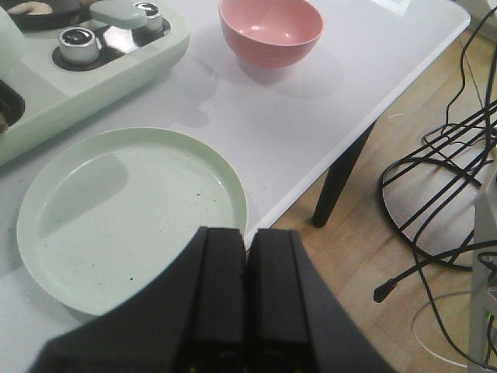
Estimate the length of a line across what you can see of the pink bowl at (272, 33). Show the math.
Real size ~ 13.1 cm
Edges: (223, 33), (321, 33)
Apparent size = 321 - 223 = 98 px
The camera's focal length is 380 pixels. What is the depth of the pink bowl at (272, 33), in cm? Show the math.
Depth = focal length * real size / apparent size = 380 * 13.1 / 98 = 50.8 cm
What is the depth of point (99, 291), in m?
0.292
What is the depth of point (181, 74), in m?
0.475
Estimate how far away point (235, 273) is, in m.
0.091
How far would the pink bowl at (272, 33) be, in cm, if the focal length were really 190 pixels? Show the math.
Depth = focal length * real size / apparent size = 190 * 13.1 / 98 = 25.4 cm
